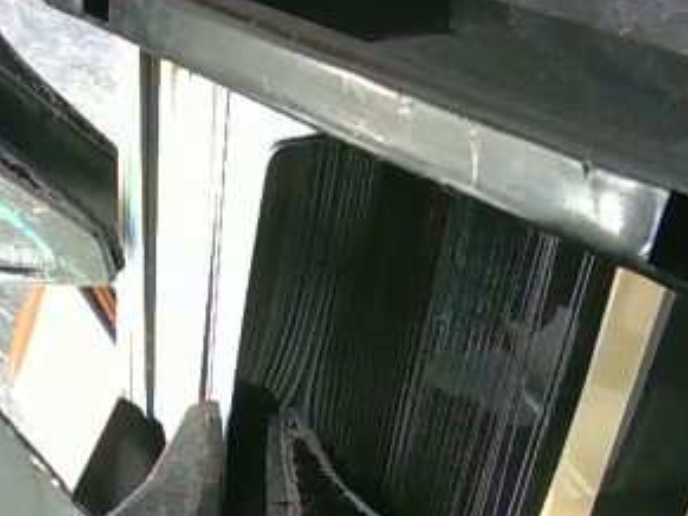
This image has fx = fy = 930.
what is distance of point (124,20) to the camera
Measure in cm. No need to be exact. 13 centimetres
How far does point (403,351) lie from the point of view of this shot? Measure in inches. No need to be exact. 6 inches
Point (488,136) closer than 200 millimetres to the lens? yes
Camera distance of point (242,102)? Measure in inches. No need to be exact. 6 inches
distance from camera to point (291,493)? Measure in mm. 102 millimetres
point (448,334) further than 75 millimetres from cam yes
